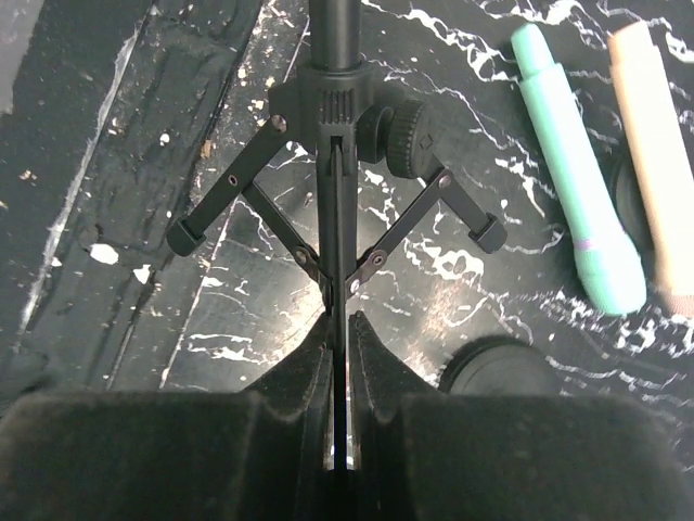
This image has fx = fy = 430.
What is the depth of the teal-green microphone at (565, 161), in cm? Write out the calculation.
Physical size ≈ 23.4 cm
Edges: (514, 33), (627, 312)
Apparent size = √((627 - 514)² + (312 - 33)²) = 301 px
Depth = focal length × physical size / apparent size = 430 × 23.4 / 301 = 33.4 cm
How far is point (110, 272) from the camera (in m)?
0.298
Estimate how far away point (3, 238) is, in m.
0.279
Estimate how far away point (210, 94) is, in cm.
29.9
